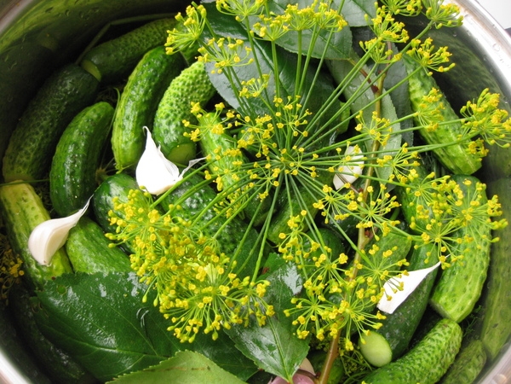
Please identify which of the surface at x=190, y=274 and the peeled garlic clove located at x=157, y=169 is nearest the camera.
Comparing how far the surface at x=190, y=274 and the peeled garlic clove located at x=157, y=169 are from the camera, the nearer is the surface at x=190, y=274.
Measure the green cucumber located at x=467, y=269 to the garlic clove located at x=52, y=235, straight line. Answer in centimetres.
The straight-line distance between the green cucumber located at x=467, y=269 and the garlic clove located at x=52, y=235 is 25.2 centimeters.
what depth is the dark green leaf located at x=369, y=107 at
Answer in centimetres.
From the viewpoint of this photo, the dark green leaf located at x=369, y=107 is 44.7 centimeters away.
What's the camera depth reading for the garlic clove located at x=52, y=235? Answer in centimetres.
The distance from the camera to the garlic clove located at x=52, y=235 comes out to 44.1 centimeters.
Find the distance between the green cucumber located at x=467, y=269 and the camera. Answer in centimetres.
The green cucumber located at x=467, y=269 is at a depth of 44.2 centimeters.
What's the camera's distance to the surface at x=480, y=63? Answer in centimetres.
The camera is separated from the surface at x=480, y=63 by 44.3 centimeters.
